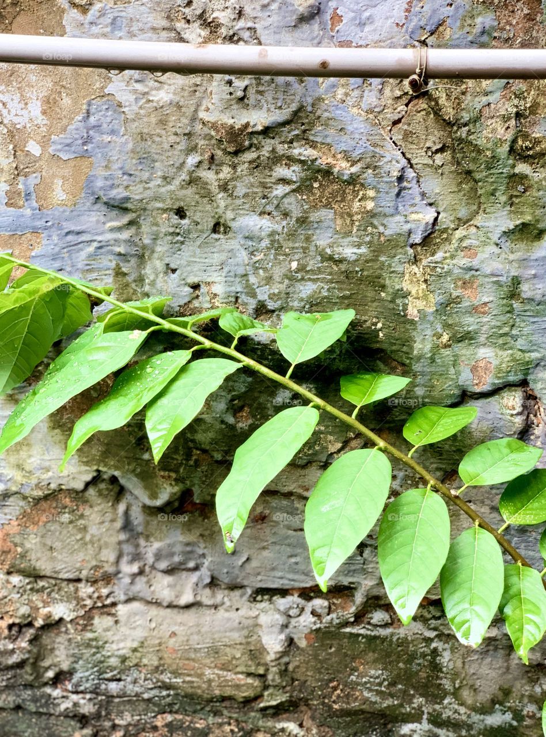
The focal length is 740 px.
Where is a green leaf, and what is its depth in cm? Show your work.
Pixel: (260, 466)
Endpoints: (220, 526), (301, 407)
Apparent size = sqrt((301 - 220)^2 + (526 - 407)^2) = 144 px
True size ≈ 8.8 cm
Depth = focal length * true size / apparent size = 740 * 8.8 / 144 = 45.2 cm
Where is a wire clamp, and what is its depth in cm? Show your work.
Pixel: (419, 72)
Endpoints: (416, 94), (424, 46)
Apparent size = sqrt((424 - 416)^2 + (94 - 46)^2) = 49 px
True size ≈ 3.2 cm
Depth = focal length * true size / apparent size = 740 * 3.2 / 49 = 48.3 cm
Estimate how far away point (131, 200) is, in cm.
57.3
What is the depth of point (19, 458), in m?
0.62
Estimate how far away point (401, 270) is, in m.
0.56
